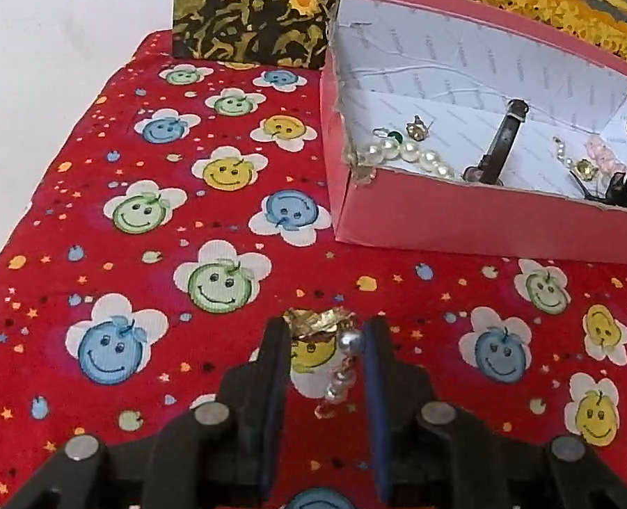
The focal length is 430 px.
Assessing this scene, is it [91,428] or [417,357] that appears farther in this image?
[417,357]

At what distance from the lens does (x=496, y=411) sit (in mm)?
156

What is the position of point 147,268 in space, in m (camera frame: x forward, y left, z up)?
(0.176, 0.072, -0.006)

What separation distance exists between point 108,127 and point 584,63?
0.364 meters

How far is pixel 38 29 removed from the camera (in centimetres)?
32.8

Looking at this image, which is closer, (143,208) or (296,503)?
(296,503)

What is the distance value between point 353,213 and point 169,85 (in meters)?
0.184

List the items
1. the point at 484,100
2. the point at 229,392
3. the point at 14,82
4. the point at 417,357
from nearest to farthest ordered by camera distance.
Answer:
the point at 229,392, the point at 417,357, the point at 484,100, the point at 14,82

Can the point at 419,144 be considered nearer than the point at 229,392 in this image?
No

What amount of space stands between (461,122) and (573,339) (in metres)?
0.186

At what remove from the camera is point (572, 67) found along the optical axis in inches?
11.05

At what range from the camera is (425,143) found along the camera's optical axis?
268 mm

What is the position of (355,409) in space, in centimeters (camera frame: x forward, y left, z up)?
(15.2, -1.5, -5.8)

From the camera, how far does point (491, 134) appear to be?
0.293m

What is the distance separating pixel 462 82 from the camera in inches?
12.07

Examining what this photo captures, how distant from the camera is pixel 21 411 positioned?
125mm

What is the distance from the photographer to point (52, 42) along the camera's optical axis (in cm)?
34.0

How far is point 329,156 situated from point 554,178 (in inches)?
6.84

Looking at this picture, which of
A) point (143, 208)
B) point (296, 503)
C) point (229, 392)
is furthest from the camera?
point (143, 208)

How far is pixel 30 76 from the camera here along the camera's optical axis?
0.364 meters

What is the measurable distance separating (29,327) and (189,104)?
18.0 cm

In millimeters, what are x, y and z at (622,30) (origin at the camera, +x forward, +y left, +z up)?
(283, -292, 207)

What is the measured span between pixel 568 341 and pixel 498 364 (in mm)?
48
